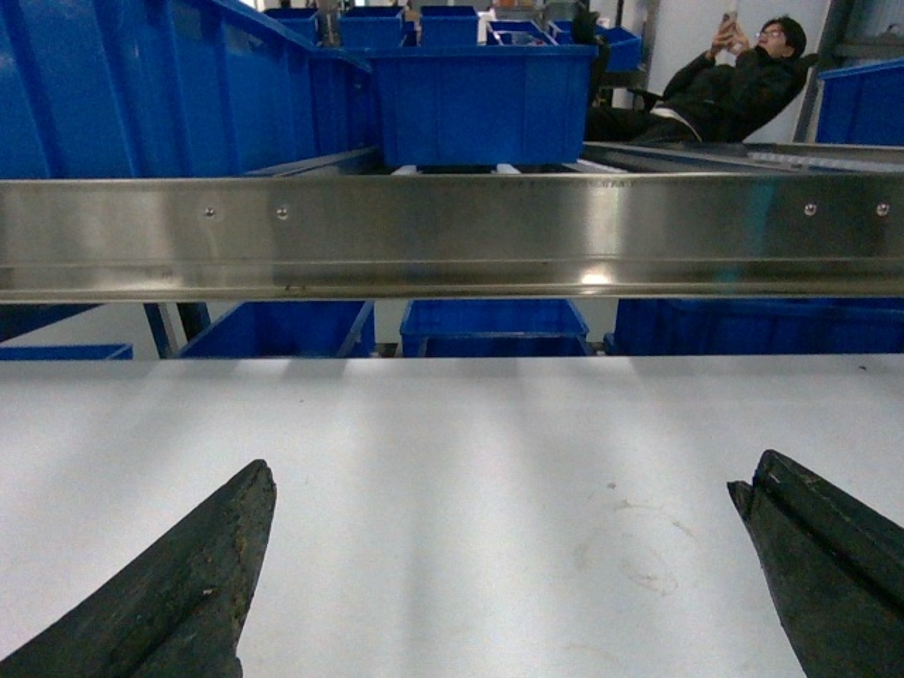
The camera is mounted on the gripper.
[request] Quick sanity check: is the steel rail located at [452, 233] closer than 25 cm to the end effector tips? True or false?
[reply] False
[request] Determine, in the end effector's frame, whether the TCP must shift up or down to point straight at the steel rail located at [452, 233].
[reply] Down
